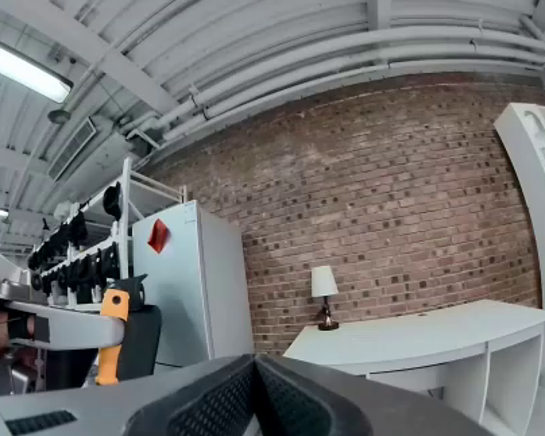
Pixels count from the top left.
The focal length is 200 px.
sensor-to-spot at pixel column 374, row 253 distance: 1.27 m
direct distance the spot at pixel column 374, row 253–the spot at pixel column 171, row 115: 1.96 m
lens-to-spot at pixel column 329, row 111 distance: 1.65 m
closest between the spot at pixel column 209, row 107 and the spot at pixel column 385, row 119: the spot at pixel column 385, row 119
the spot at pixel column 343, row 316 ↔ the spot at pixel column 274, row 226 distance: 0.81 m
